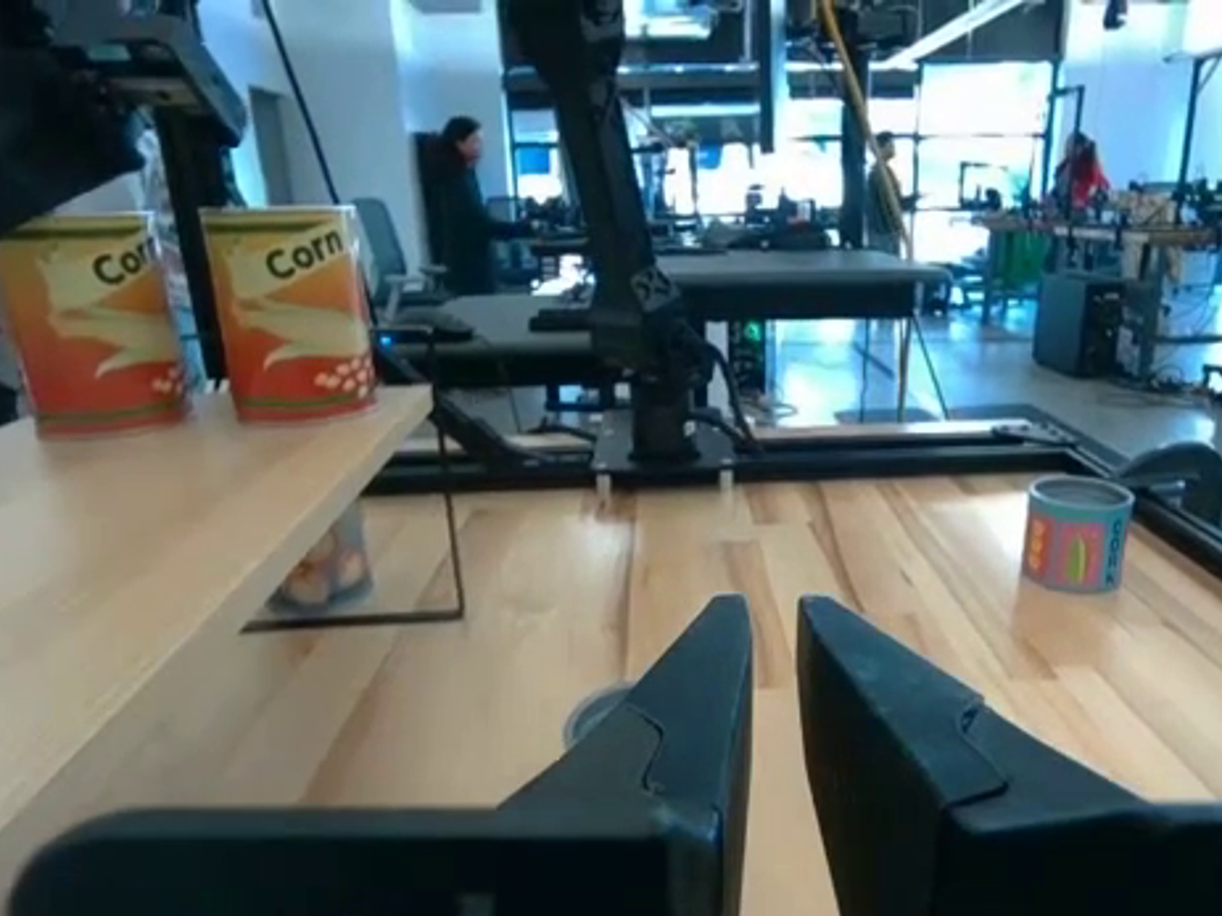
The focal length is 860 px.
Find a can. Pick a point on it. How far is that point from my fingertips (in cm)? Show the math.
Where the fingertips would meet: at (789, 623), depth ≈ 10.9 cm
Can: at (281, 249), depth ≈ 38.1 cm
Ahead = object depth − fingertip depth = 38.1 − 10.9 = 27.2 cm
Right of the fingertips ≈ -20.2 cm
Down from the fingertips ≈ -12.1 cm
Straight-line distance = √(ahead² + right² + down²) = √(27.2² + (-20.2)² + (-12.1)²) = 36.0 cm
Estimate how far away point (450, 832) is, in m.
0.04
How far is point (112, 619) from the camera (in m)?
0.22
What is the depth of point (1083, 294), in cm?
478.9
